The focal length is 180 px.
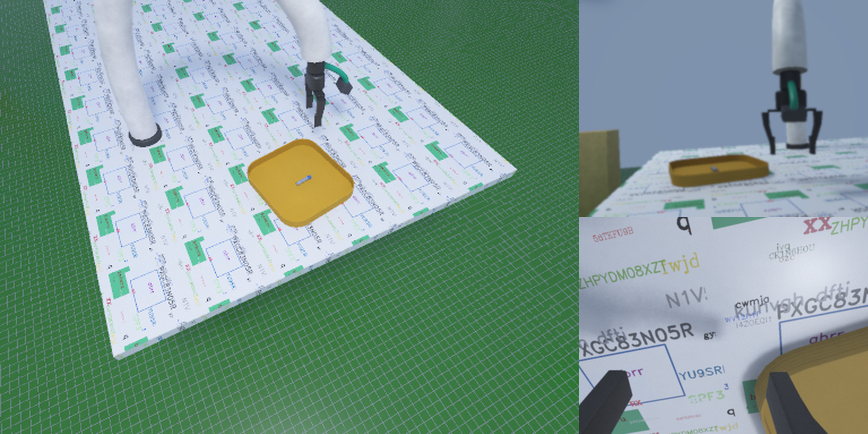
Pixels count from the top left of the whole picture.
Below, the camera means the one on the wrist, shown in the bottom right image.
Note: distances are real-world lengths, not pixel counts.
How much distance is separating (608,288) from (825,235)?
14.8 cm

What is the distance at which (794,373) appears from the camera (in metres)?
0.13

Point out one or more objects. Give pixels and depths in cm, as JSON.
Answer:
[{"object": "tray", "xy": [850, 381], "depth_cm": 16.8}]

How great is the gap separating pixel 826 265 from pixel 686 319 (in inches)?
4.16

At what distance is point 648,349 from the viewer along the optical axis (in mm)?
145

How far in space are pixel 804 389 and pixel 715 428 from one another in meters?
0.10

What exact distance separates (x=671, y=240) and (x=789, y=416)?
4.46 inches

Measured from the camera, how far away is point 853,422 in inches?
7.65

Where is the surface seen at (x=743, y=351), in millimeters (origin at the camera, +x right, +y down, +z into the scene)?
(17, 21, 151)

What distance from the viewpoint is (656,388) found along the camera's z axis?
0.16 metres

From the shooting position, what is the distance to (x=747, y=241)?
114 mm

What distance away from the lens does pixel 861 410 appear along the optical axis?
0.19 metres

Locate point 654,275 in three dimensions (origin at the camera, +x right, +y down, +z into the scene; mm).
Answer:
(-47, -34, 120)

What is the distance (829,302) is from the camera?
0.14 meters

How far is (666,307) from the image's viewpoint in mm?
130
